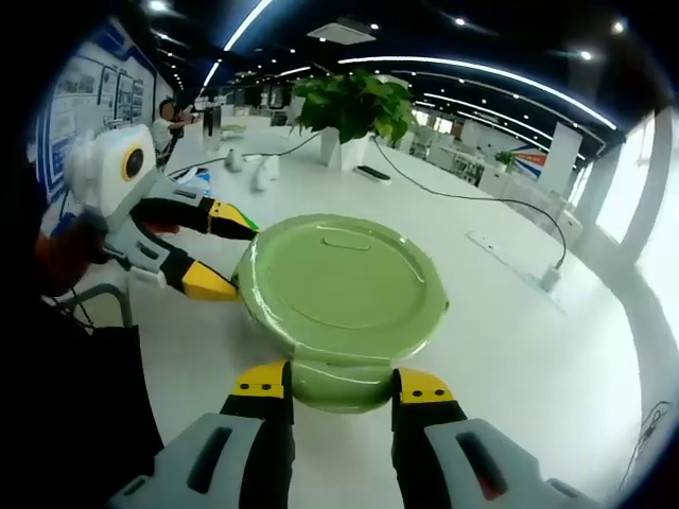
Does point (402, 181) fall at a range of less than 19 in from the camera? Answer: Nope.
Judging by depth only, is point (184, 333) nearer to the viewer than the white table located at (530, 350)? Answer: Yep.
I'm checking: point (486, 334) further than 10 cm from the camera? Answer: Yep.
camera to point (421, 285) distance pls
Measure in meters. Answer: 0.161 m.
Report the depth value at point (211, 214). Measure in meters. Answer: 0.174 m.
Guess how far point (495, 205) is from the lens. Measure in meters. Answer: 0.782 m.
